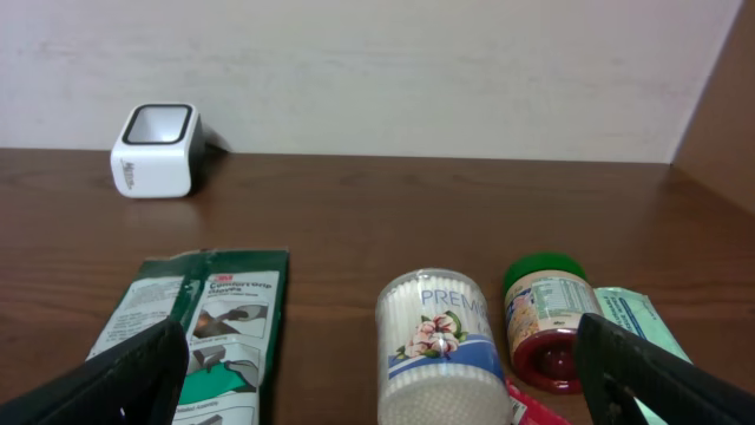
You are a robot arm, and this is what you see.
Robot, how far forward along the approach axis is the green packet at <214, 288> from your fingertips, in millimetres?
That'd be 192mm.
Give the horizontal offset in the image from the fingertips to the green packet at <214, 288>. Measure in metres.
0.136m to the left, more or less.
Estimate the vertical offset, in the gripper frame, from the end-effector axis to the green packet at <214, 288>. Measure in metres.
Move 0.122m down.
